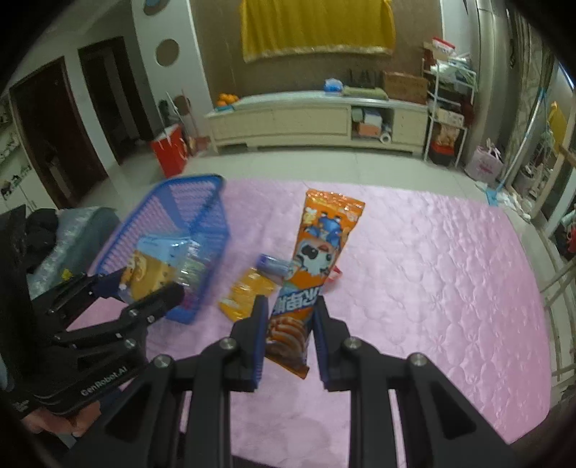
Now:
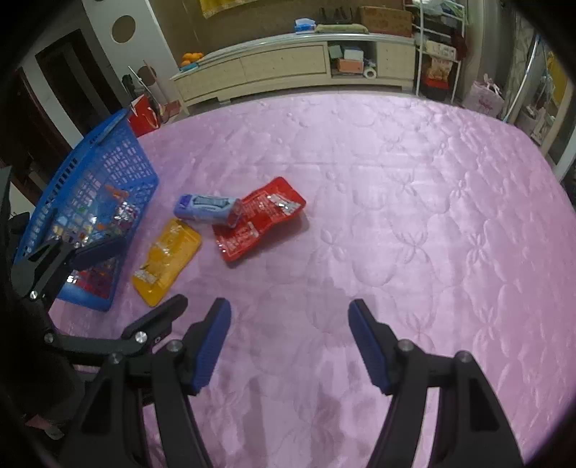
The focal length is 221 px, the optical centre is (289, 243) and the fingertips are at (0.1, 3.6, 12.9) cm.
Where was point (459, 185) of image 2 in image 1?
[432, 264]
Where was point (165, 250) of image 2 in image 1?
[248, 288]
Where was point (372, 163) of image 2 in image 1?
[379, 248]
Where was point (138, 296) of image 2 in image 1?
[226, 318]
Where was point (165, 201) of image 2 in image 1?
[239, 253]
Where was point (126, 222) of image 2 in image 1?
[209, 262]
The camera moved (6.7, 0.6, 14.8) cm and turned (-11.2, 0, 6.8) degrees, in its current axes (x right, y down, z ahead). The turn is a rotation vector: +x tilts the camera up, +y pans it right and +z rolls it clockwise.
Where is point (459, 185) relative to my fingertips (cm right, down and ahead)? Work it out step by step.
Match in image 1: (432, 264)
Lens distortion: too large to triangulate
Depth by eye ~ 18.2 cm
Right of the camera ~ 18.6 cm
Down from the camera ~ -6.4 cm
From the fingertips = (right, down, depth) - fingertips = (18.6, -6.4, 18.2) - (0.1, 3.6, 12.9) = (18.5, -10.0, 5.3) cm
Would the fingertips close on that exact spot? no
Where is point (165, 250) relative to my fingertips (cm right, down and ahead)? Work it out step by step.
Match in image 1: (248, 288)
Lens distortion: too large to triangulate
Depth by eye ~ 20.1 cm
Right of the camera ~ -12.7 cm
Down from the camera ~ 0.6 cm
From the fingertips = (right, down, depth) - fingertips = (-12.7, 0.6, 20.1) - (0.1, 3.6, 12.9) = (-12.8, -3.0, 7.2) cm
Would the fingertips close on that exact spot? no
